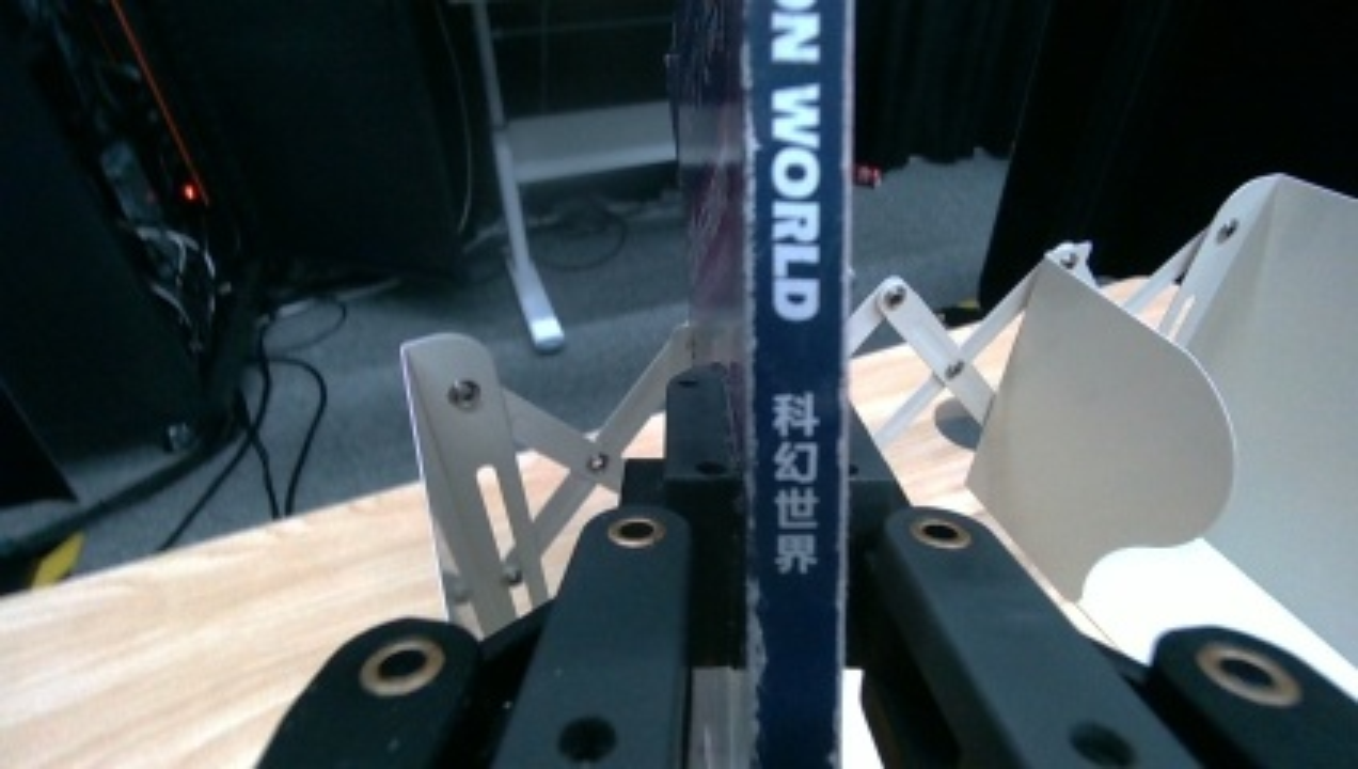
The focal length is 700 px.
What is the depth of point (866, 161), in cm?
222.4
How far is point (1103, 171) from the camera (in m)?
1.164
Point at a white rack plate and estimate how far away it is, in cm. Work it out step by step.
Location: (1106, 434)
Endpoints: (1000, 385), (1203, 530)
Size in the image = sqrt((1203 - 1000)**2 + (530 - 385)**2) = 249 px
True size ~ 9.4 cm
Distance = focal length * true size / size in the image = 700 * 9.4 / 249 = 26.4 cm
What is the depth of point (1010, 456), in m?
0.311
